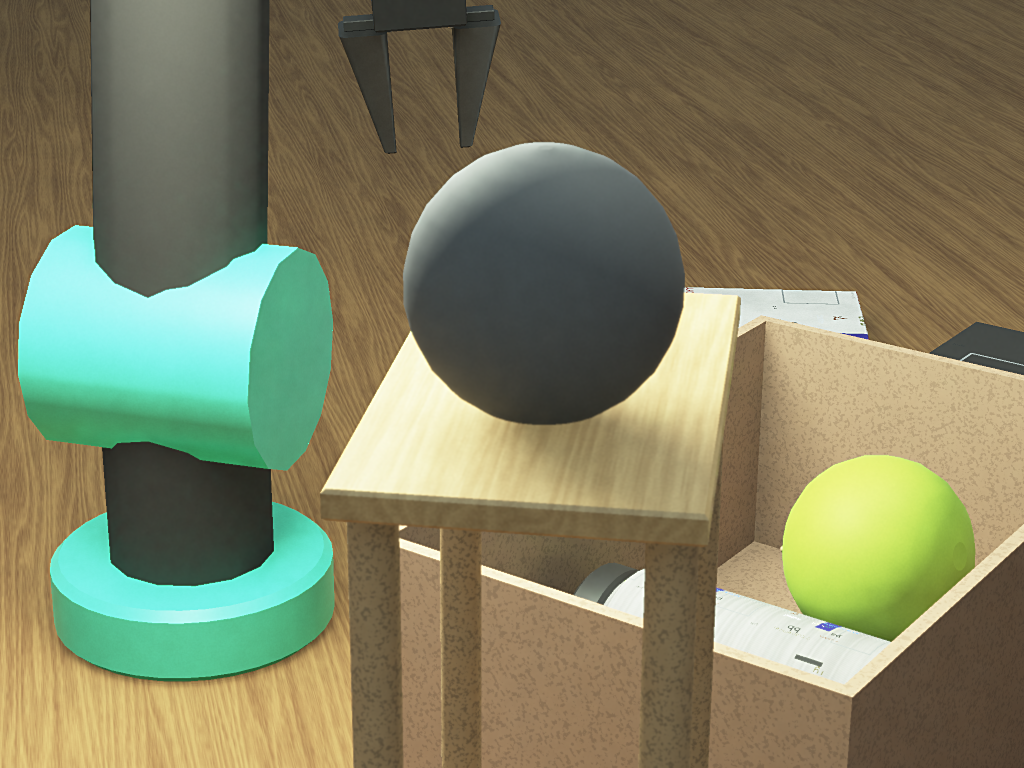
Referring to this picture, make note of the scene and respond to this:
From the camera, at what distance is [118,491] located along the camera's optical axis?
3.033 ft

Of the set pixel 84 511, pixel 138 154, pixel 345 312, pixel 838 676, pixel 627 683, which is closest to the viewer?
pixel 627 683

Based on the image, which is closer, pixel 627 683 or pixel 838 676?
pixel 627 683

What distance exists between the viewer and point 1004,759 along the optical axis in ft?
2.70

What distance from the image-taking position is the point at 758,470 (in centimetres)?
103.2

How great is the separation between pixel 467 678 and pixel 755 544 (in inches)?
17.20

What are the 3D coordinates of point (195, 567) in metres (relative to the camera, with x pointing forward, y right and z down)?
(0.926, -0.140, 0.081)

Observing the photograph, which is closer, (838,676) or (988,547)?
(838,676)

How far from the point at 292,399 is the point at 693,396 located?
0.42m

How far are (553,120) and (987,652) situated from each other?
3.615ft

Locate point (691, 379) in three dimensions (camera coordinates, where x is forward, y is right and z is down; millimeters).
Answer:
(532, 45, -1)

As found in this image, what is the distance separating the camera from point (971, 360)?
1099 millimetres

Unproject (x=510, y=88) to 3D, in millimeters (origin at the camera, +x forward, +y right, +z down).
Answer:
(1925, -1, -271)

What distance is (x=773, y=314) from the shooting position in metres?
1.28

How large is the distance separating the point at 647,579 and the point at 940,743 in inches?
12.45

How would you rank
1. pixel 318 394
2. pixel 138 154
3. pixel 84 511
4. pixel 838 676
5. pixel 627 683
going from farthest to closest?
1. pixel 84 511
2. pixel 318 394
3. pixel 138 154
4. pixel 838 676
5. pixel 627 683

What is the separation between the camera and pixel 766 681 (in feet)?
2.28

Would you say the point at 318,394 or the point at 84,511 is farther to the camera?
the point at 84,511

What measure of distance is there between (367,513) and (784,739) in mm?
274

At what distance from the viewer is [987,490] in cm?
96.1

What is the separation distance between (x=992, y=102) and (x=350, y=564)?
1.50 meters

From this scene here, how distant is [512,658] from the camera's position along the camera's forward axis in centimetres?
75.9

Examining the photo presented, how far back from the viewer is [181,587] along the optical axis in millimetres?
928
